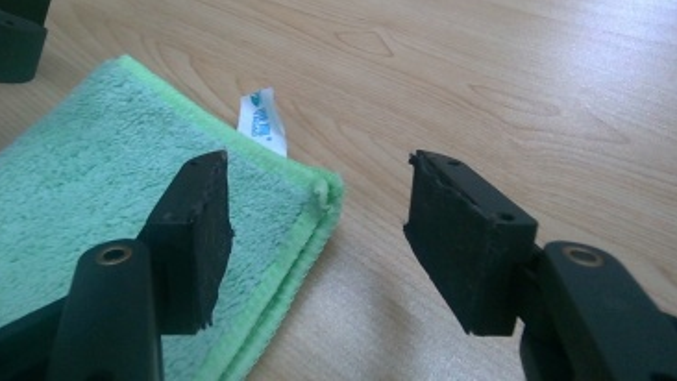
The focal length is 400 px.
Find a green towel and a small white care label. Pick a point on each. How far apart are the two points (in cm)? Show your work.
Green towel: at (65, 193), depth ~ 14.7 cm
Small white care label: at (261, 126), depth ~ 15.5 cm
Gap across the image ~ 7.6 cm
Depth gap = 15.5 - 14.7 = 0.8 cm
Straight-line distance = sqrt(gap across the image**2 + depth gap**2) = sqrt(7.6**2 + 0.8**2) = 7.6 cm
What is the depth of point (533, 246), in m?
0.07
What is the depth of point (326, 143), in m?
0.16
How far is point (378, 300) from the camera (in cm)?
12.7
